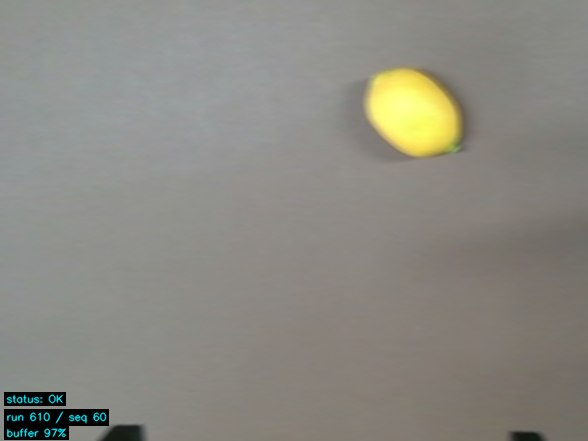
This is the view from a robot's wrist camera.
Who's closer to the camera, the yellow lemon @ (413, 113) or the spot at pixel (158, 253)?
yellow lemon @ (413, 113)

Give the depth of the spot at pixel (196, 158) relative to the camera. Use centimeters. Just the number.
58.9

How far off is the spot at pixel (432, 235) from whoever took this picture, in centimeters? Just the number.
56.5

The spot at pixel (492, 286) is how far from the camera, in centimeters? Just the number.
56.4

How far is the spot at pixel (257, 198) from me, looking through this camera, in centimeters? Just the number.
58.6

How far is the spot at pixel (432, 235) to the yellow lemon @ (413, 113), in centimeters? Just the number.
12.6

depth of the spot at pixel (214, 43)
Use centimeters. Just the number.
56.7

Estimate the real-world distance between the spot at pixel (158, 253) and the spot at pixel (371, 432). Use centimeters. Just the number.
27.4

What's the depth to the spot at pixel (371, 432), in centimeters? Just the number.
61.1

